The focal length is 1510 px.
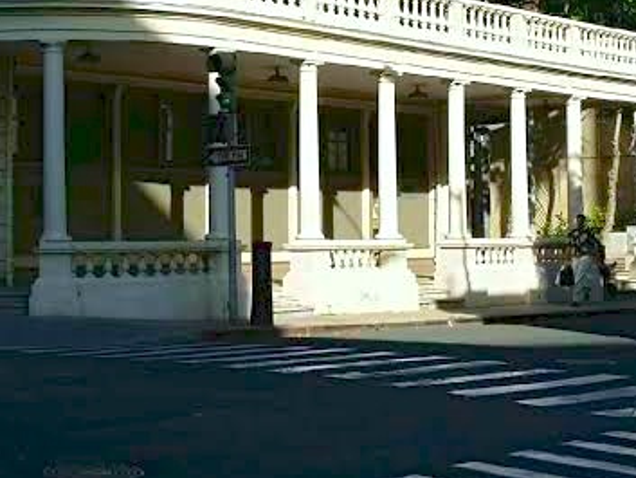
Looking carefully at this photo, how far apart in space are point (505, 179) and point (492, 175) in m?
0.34

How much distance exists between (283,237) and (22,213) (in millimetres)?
7941

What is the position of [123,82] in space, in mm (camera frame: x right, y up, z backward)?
(-3784, 3053, -29175)

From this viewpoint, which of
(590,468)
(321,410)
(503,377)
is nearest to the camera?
(590,468)

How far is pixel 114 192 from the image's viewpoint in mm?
29239

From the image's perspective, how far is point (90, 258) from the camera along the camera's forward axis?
23.9 m

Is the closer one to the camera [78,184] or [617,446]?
[617,446]

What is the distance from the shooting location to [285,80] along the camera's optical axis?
108 feet

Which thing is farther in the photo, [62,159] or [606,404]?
[62,159]

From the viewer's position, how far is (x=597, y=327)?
2664 centimetres

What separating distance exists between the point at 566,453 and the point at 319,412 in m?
2.54

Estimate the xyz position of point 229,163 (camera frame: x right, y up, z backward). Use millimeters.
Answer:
(-1324, 1135, -22687)

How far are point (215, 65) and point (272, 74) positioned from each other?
28.6ft

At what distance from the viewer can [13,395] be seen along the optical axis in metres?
13.7

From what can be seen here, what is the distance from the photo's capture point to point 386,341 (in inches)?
870

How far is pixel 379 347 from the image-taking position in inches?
823

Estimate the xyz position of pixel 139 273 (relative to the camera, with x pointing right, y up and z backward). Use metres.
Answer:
(-2.89, -0.56, -24.47)

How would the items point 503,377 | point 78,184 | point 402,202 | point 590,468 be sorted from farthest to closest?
point 402,202, point 78,184, point 503,377, point 590,468

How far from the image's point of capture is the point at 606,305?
32.0 meters

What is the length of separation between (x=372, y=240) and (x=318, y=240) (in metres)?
1.69

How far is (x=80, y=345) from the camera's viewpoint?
66.5 feet

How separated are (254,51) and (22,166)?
5000 millimetres
